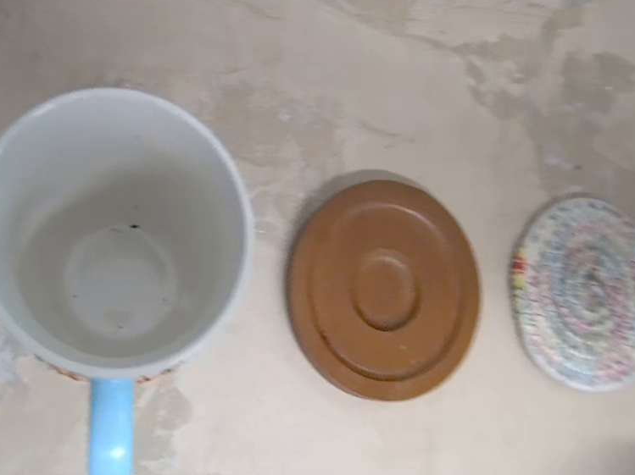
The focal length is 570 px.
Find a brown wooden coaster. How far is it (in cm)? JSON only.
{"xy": [383, 265], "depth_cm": 29.9}
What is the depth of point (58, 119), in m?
0.170
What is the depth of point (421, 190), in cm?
31.7
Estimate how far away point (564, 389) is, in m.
0.326
